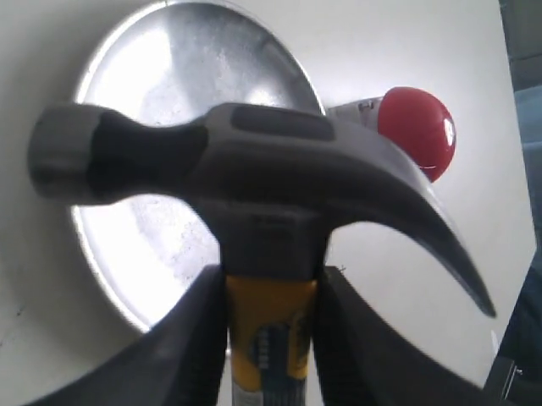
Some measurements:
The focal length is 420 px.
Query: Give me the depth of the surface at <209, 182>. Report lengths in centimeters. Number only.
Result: 7.7
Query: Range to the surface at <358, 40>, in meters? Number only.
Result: 0.399
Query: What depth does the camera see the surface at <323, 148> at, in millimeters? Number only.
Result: 78
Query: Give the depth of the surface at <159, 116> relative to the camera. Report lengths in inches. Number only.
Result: 8.7
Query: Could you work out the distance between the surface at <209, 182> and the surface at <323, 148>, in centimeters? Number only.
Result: 2.2
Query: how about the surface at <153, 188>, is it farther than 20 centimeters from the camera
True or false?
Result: False.
